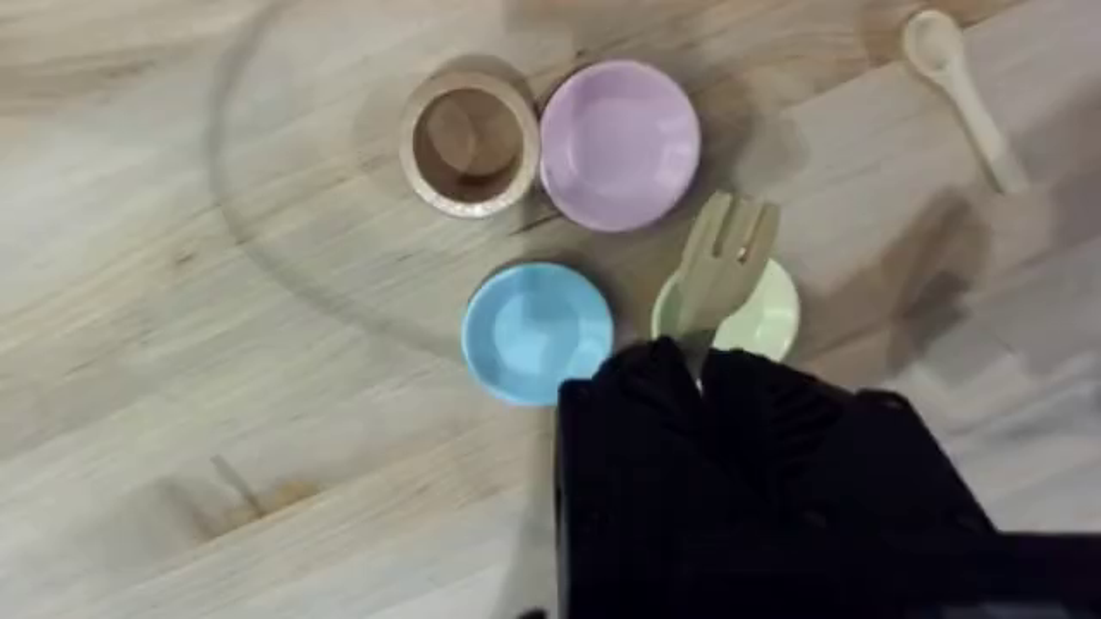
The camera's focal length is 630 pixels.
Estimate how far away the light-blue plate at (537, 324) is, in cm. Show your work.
Actual size ≈ 7.8 cm
Opposite edges: (482, 384), (587, 280)
Size in the image = √((587 − 482)² + (384 − 280)²) = 148 px
Distance = focal length × actual size ÷ size in the image = 630 × 7.8 ÷ 148 = 33.2 cm
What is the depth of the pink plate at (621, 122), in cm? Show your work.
Actual size ≈ 7.8 cm
Opposite edges: (620, 61), (620, 231)
Size in the image = 231 − 61 = 170 px
Distance = focal length × actual size ÷ size in the image = 630 × 7.8 ÷ 170 = 28.9 cm
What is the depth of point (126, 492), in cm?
34.5
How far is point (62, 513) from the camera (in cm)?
34.5
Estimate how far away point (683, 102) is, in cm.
29.5
